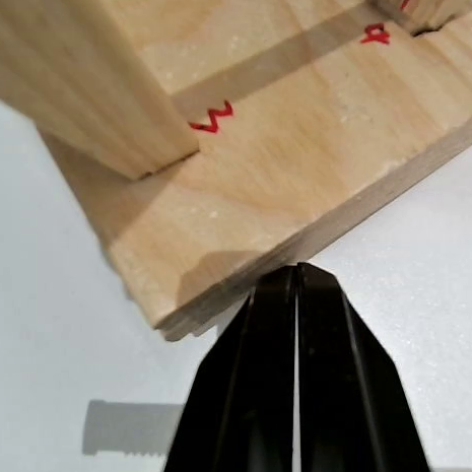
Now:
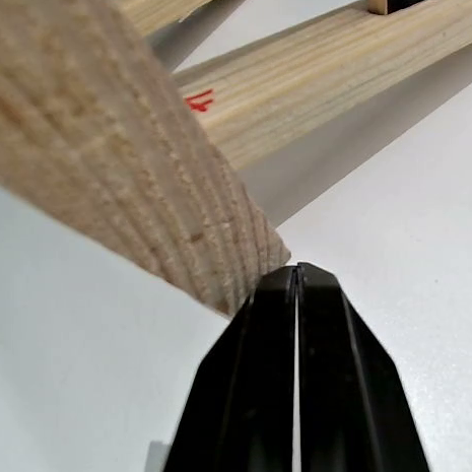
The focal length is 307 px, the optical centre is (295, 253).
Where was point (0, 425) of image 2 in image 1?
out of view
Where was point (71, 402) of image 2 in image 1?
[75, 257]
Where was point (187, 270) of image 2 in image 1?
moved
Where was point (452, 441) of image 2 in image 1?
out of view
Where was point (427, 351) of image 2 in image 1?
out of view
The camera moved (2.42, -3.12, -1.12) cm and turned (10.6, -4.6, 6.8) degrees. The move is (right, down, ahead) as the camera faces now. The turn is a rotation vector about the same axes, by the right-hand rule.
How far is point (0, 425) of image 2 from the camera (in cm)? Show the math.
Match in image 1: out of view, so can't triangulate
Depth ≈ 13.7 cm
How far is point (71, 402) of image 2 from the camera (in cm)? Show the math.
Match in image 1: (75, 257)
Lens distortion: small
Corrected for the turn = (75, 257) rotated by (-10.6, 4.6, -6.8) degrees = (110, 337)
Parallax in y = 337 - 402 = -65 px
Pixels from centre = 337 - 253 = 84 px
Depth = (focal length * move down - pixels from centre * move ahead) / parallax = (307 * (-3.12) - 84 * (-1.12)) / (-65) = (-957.84 - (-94.08)) / (-65) = -863.76 / (-65) = 13.3 cm
